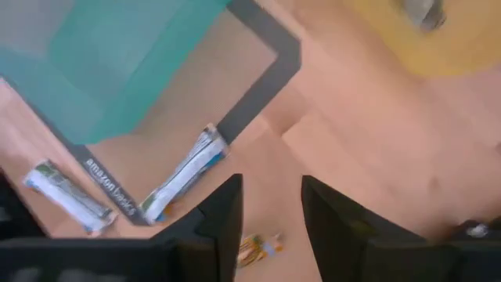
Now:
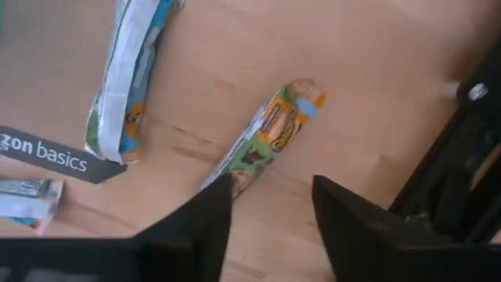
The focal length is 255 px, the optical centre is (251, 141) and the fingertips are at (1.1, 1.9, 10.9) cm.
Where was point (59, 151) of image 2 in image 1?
[125, 197]
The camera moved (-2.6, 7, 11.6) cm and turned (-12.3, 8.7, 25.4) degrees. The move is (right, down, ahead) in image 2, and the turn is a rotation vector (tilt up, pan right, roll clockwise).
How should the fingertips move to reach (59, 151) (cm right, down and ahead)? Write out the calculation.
Match in image 1: (125, 197)
Lens distortion: small
With the camera's turn undone = (125, 197) rotated by (12.3, -8.7, -25.4) degrees = (108, 204)
Shift in y = 204 − 151 = 53 px
Pixels from centre = 204 − 141 = 63 px
Depth = (focal length × move down − pixels from centre × move ahead) ÷ shift = (255 × 7 − 63 × 11.6) ÷ 53 = (1785 − 730.8) ÷ 53 = 1054.2 ÷ 53 = 19.9 cm
Right of the camera ≈ -15.3 cm
Down from the camera ≈ 0.8 cm
From the fingertips = (right, down, depth) − fingertips = (-15.3, 0.8, 19.9) − (1.1, 1.9, 10.9) = (-16.4, -1.1, 9.0) cm
Between the fingers? no
